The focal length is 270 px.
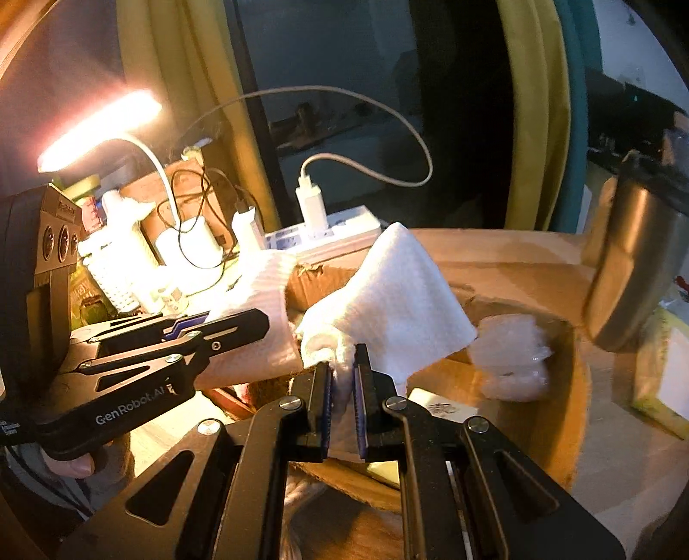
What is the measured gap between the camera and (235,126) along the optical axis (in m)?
0.368

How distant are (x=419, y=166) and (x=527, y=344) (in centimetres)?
63.6

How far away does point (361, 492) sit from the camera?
9.1 centimetres

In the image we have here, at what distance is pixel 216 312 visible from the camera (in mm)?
144

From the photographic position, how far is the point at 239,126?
37.0 centimetres

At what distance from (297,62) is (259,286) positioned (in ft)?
2.017

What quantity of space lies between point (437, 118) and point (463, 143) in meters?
0.103

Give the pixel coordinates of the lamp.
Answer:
(100, 129)

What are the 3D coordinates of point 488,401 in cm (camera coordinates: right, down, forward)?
(10.8, 8.7, 15.6)

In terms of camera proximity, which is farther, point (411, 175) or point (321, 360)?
point (411, 175)

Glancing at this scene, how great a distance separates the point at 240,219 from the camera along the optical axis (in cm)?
29.0

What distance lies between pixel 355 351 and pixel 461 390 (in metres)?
0.121

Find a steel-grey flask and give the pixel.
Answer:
[632,267]

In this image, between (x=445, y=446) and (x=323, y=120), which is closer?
(x=445, y=446)

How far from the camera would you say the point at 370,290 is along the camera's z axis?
0.112 metres

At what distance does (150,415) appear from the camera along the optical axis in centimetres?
6.9

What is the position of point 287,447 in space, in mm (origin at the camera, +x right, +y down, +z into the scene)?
(-15, 47, 64)

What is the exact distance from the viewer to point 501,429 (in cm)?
13.7

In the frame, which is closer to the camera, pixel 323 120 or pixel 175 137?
pixel 175 137

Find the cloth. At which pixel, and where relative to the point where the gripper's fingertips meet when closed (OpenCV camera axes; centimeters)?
(399, 301), offset (2.5, -2.8, -1.6)
